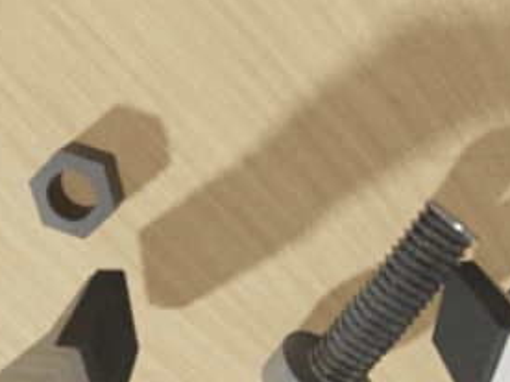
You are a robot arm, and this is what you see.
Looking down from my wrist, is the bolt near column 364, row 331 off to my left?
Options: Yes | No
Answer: No
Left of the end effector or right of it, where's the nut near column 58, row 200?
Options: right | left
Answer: left
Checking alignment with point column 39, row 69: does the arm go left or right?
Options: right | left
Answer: left
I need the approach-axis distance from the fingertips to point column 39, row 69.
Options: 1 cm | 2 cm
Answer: 1 cm
